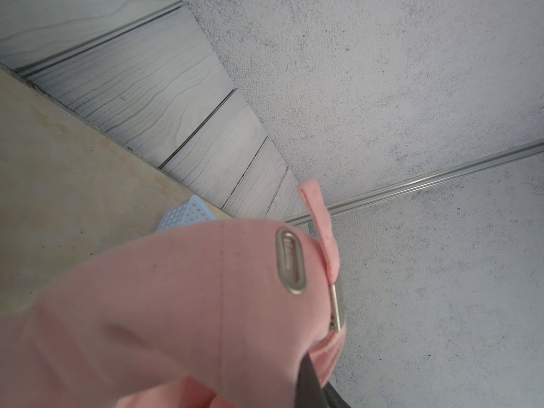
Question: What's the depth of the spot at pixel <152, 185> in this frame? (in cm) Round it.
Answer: The camera is 48 cm from the spot at pixel <152, 185>.

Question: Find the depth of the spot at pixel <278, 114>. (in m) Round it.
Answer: About 0.46 m from the camera.

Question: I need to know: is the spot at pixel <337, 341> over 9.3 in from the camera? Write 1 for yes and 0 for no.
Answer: 0

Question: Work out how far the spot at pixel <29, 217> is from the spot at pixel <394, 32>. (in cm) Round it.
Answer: Roughly 55 cm.

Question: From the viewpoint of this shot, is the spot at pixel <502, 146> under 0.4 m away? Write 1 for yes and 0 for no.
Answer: 0

